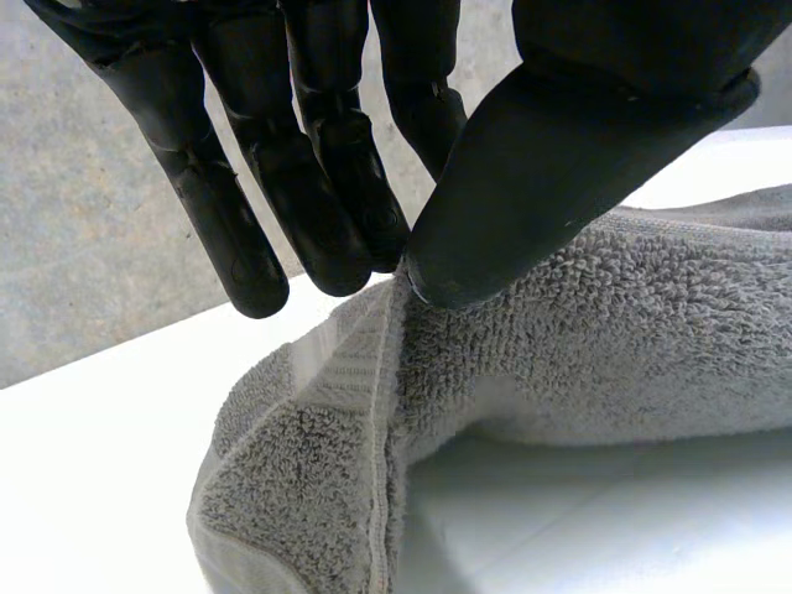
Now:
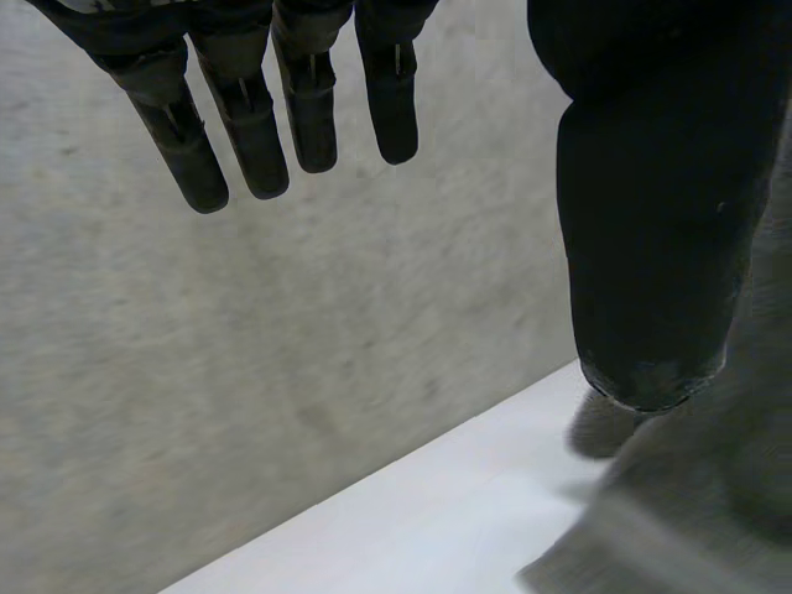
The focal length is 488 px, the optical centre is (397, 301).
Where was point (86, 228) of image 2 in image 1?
out of view
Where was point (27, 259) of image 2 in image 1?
out of view
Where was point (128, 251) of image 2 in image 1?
out of view
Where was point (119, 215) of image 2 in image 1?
out of view
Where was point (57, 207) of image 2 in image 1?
out of view
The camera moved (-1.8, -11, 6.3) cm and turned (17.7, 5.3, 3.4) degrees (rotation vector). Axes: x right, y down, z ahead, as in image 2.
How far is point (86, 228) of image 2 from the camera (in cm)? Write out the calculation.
Match in image 1: out of view, so can't triangulate
Depth by eye ≈ 52.7 cm
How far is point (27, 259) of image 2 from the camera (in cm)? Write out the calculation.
Match in image 1: out of view, so can't triangulate
Depth by eye ≈ 50.0 cm
